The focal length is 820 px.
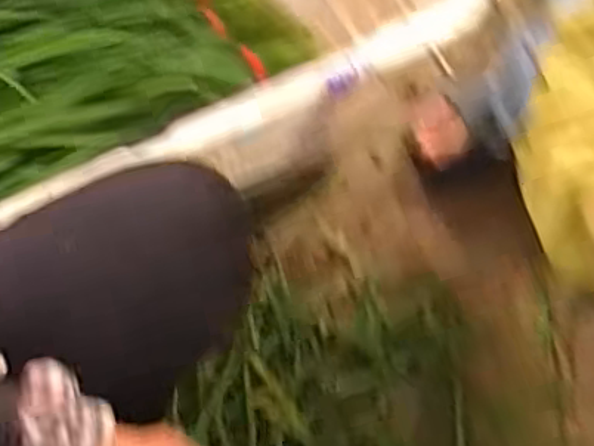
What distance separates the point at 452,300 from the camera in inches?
39.58

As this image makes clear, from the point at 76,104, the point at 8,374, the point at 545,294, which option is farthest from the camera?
the point at 545,294

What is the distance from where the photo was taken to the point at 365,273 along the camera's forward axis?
101.0 cm

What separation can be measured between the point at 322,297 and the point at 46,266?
45.6 cm

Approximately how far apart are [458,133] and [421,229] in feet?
0.407

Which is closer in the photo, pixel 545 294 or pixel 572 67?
pixel 572 67

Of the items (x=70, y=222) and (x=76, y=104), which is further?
(x=76, y=104)

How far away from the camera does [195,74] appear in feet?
2.708

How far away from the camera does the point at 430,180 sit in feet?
3.573

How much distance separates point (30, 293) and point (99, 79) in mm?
316

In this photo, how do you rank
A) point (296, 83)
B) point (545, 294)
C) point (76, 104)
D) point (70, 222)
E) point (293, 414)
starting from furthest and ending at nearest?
1. point (545, 294)
2. point (293, 414)
3. point (76, 104)
4. point (296, 83)
5. point (70, 222)

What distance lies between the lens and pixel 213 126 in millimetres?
634

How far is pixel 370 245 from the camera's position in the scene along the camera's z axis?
1005mm

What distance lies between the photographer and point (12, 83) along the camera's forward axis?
78.6 centimetres

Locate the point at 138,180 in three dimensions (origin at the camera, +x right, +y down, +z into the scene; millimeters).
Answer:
(-110, -29, 562)

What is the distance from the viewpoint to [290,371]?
0.922 meters

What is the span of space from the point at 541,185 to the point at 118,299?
0.992 feet

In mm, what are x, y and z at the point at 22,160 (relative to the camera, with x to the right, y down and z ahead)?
(-269, -60, 779)

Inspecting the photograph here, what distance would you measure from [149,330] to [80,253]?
0.080 meters

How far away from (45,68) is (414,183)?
505mm

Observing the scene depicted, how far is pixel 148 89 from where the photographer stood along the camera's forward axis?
0.805 meters

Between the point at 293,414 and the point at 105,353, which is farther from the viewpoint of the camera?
the point at 293,414

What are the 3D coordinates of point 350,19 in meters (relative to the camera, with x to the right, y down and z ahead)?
(0.060, -0.229, 0.929)
